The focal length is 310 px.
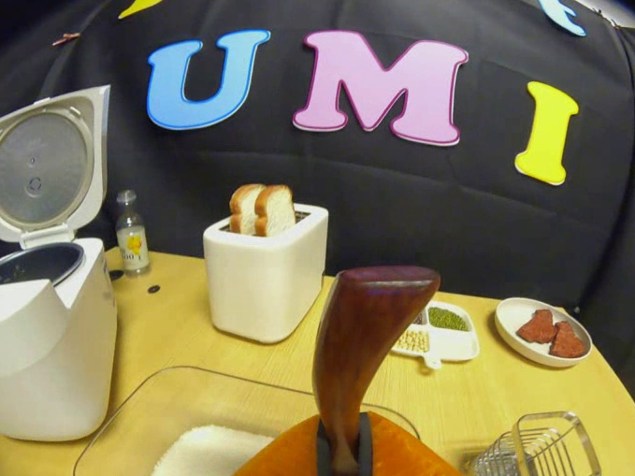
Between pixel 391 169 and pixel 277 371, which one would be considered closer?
pixel 277 371

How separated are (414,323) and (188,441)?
1.184ft

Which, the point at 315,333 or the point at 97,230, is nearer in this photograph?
the point at 315,333

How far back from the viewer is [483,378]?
307mm

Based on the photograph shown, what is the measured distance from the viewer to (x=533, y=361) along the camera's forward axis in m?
0.327

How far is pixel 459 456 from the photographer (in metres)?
0.192

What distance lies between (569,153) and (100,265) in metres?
0.941

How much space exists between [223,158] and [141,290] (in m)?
0.375

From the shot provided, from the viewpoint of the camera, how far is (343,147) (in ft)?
2.003

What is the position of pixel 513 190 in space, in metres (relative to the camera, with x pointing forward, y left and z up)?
(0.568, -0.438, 0.141)

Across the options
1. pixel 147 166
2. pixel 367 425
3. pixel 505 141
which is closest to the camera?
pixel 367 425

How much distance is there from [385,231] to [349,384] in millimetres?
581

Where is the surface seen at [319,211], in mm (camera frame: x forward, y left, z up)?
(494, -3, 49)

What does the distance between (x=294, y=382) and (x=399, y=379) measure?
0.427ft

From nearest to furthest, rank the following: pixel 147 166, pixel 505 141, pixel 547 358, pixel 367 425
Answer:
pixel 367 425 → pixel 547 358 → pixel 505 141 → pixel 147 166

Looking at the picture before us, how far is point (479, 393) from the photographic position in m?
0.281

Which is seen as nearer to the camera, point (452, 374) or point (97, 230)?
point (452, 374)

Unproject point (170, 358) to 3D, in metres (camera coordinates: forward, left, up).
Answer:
(0.331, 0.199, -0.171)

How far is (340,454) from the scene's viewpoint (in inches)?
3.33

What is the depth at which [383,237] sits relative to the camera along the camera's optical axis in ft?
2.128

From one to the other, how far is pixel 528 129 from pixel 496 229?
29.2 cm

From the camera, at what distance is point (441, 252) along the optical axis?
63.5 cm

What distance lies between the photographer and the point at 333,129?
0.603 m
